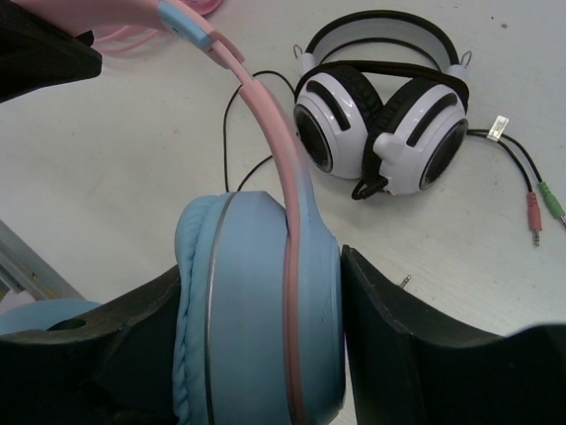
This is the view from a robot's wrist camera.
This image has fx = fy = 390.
1. So how far away from us is point (198,362) in this picture? Tell me briefly.
It's 96 mm away.
2. Depth reading at point (120,226)? Tell me briefly.
Roughly 428 mm from the viewpoint.
3. Looking at this photo, what's the depth of point (94,229)? Tell me briefly.
Close to 435 mm.
4. Depth of point (377,161) from the viewer? Tell me briefly.
The camera is 301 mm from point (377,161).
5. Depth-wise, which is further back, point (238,349) or point (460,405)? Tell me briefly.
Point (238,349).
6. Estimate the real-world distance between point (94,229) and point (398,226). Tell me briefly.
My estimate is 327 mm.
